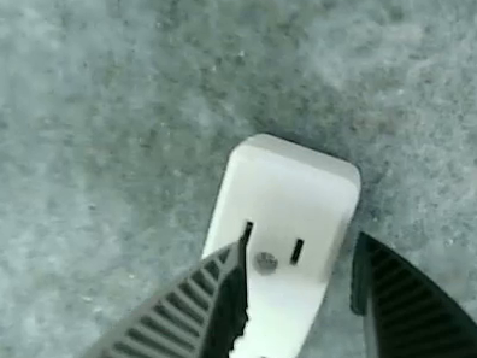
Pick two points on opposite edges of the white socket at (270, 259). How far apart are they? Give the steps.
Real size: about 2.9 cm
Opposite edges: (207, 237), (328, 279)
Size in pixels = sqrt((328 - 207)^2 + (279 - 237)^2) = 128 px
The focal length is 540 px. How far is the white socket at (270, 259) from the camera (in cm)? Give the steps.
Depth = focal length * real size / size in pixels = 540 * 2.9 / 128 = 12.2 cm
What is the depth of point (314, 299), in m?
0.123
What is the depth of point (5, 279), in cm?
16.0
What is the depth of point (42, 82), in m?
0.140
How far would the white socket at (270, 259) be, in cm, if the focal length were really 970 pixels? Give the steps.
Depth = focal length * real size / size in pixels = 970 * 2.9 / 128 = 22.0 cm
